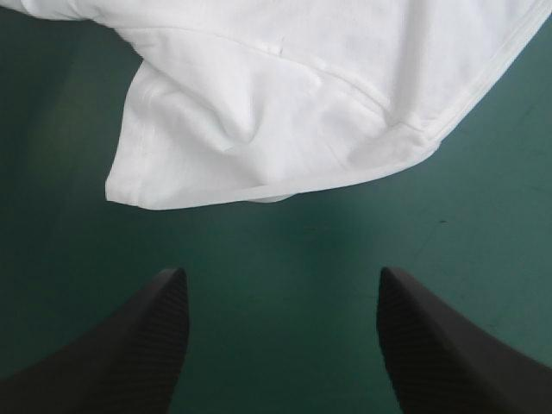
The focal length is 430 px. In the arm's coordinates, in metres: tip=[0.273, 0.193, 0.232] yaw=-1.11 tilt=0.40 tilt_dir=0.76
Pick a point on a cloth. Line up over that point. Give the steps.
Cloth: pixel (271, 99)
Where the gripper would land: (304, 242)
Gap right in the picture: about -0.022 m
Gap up in the picture: about 0.088 m
Picture right, in the arm's axes = (cos(yaw), sin(yaw)) = (cos(-1.11), sin(-1.11)) = (0.445, -0.896)
Picture up, in the arm's axes = (-sin(yaw), cos(yaw)) = (0.896, 0.445)
Move = gap right * picture right + gap up * picture up = -0.022 * (0.445, -0.896) + 0.088 * (0.896, 0.445) = (0.069, 0.059) m
Goal = tip + move = (0.273, 0.193) + (0.069, 0.059) = (0.342, 0.252) m
Distance to move = sqrt(0.069^2 + 0.059^2) = 0.091 m
Lined up already (within 0.02 m)? 0.091 >= 0.02, so no
